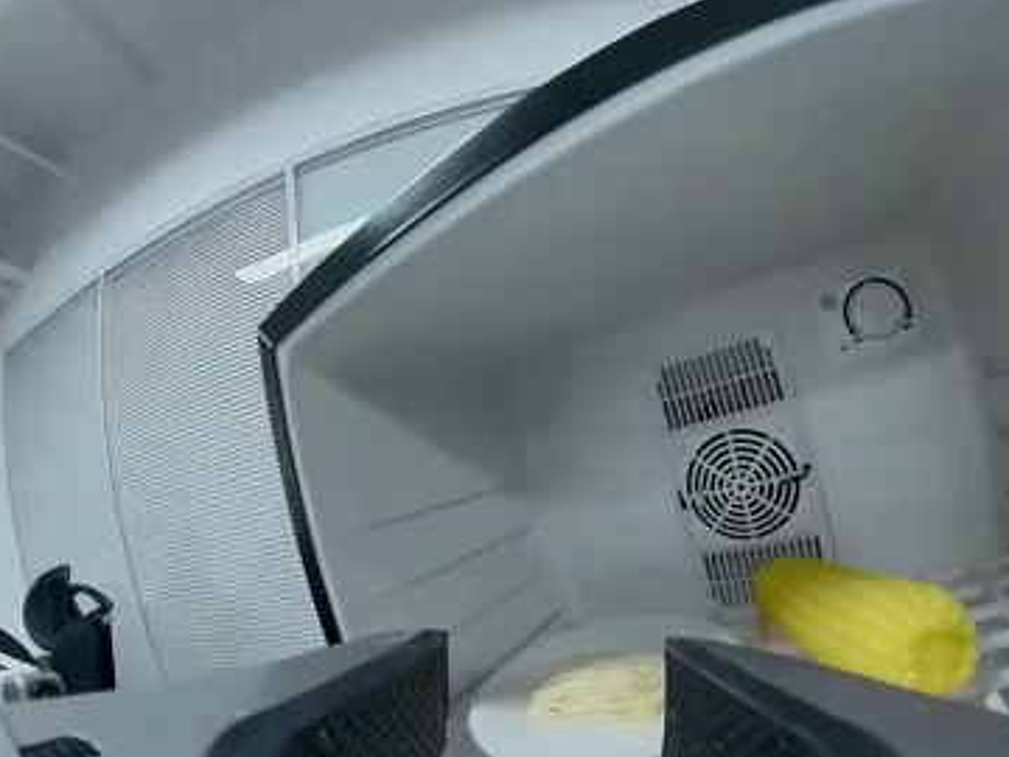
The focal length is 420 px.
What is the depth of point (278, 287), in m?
1.311
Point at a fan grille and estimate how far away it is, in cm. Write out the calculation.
Position in the image: (746, 483)
Endpoints: (702, 443), (784, 524)
Apparent size = sqrt((784 - 702)^2 + (524 - 443)^2) = 115 px
True size: about 8.2 cm
Depth = focal length * true size / apparent size = 420 * 8.2 / 115 = 29.9 cm
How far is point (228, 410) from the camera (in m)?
1.291
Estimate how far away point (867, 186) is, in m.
0.157
